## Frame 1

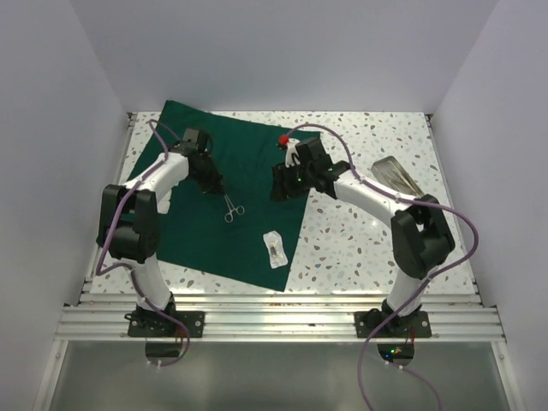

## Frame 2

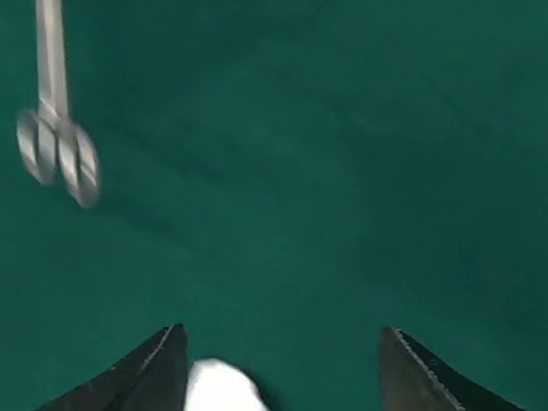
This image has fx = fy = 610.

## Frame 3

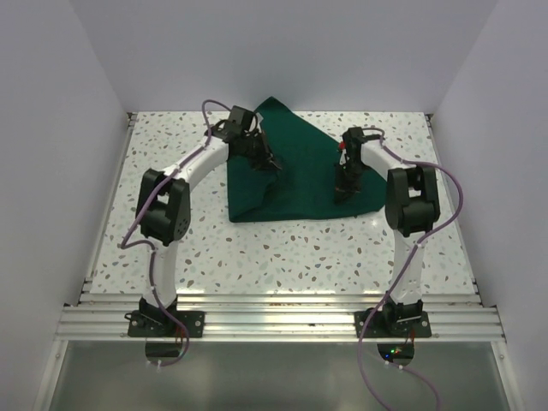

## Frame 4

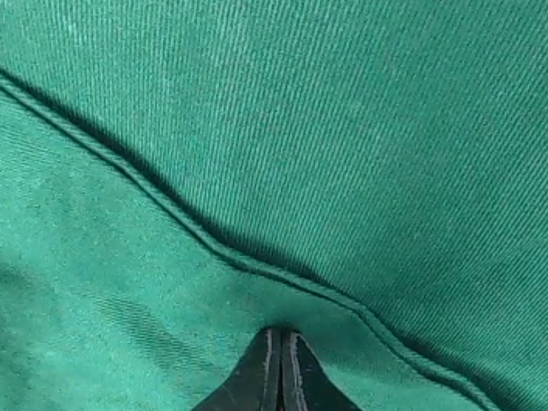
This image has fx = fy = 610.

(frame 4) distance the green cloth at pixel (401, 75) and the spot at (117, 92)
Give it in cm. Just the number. 4.8
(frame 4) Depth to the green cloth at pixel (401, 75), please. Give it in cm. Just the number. 9.6
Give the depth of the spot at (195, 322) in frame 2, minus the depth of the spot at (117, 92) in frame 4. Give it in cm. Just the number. 16.7
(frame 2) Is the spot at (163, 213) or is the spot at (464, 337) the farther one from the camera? spot at (163, 213)
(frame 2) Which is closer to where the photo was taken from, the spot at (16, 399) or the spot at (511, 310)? spot at (511, 310)
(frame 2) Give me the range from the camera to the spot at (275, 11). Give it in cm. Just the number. 25.0
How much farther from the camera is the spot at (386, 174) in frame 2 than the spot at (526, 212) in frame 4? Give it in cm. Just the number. 12.9
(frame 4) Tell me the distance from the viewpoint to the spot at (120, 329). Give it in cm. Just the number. 14.2
